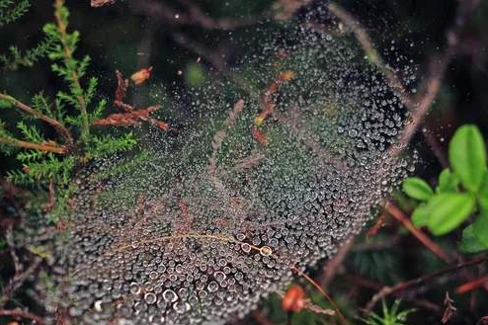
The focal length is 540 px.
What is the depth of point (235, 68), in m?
0.18
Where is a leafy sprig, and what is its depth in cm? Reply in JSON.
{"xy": [476, 203], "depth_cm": 12.7}
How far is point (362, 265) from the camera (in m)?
0.19
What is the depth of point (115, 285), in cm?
15.7
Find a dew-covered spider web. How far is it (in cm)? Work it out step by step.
Location: (231, 192)
Opposite edges: (68, 313), (406, 70)
Size in the image = √((406 − 68)² + (313 − 70)²) = 416 px
Real size ≈ 12.9 cm
Distance from the camera = focal length × real size ÷ size in the image = 540 × 12.9 ÷ 416 = 16.7 cm
